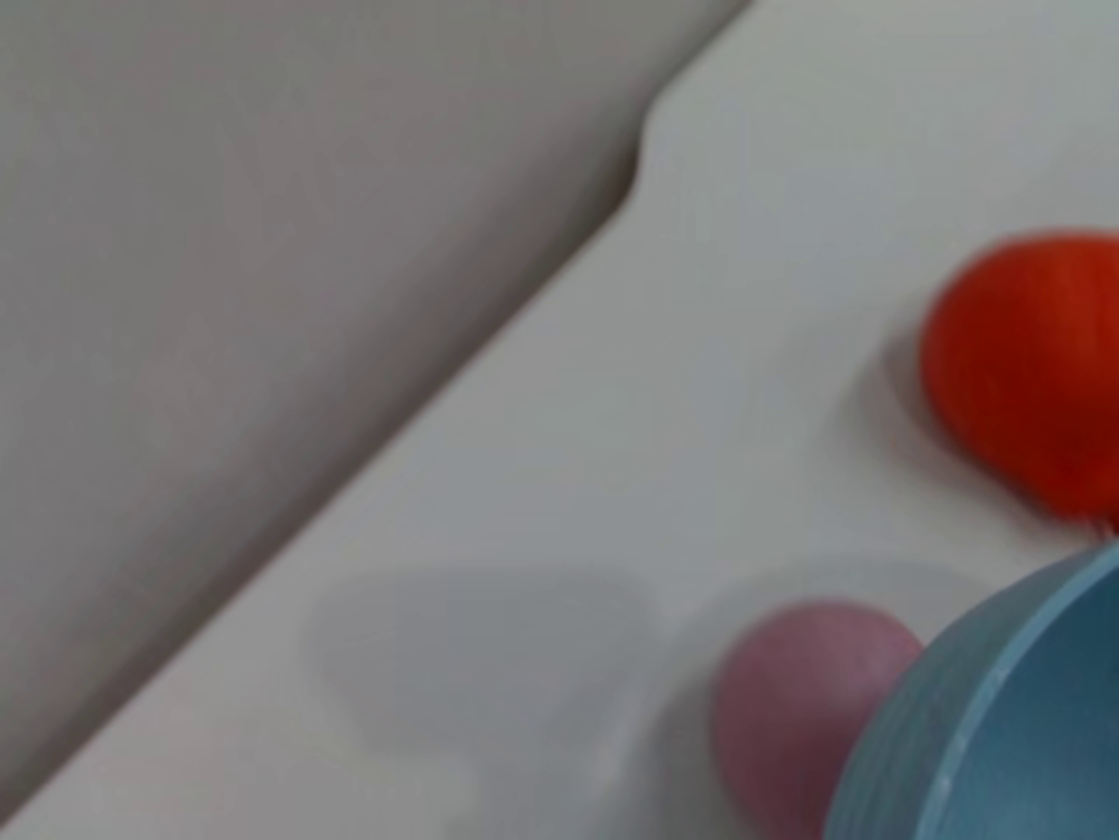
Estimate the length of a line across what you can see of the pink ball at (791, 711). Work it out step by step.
Actual span ~ 6.1 cm
Endpoints: (741, 807), (849, 604)
Span in the image = sqrt((849 - 741)**2 + (807 - 604)**2) = 230 px
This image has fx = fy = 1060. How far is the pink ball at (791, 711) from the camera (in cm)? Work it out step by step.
Distance from the camera = focal length * actual span / span in the image = 1060 * 6.1 / 230 = 28.1 cm
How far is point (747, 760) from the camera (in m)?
0.274
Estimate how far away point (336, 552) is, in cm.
34.9
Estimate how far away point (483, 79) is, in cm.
34.6
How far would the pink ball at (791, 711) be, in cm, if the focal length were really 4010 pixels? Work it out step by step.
Distance from the camera = focal length * actual span / span in the image = 4010 * 6.1 / 230 = 106.4 cm
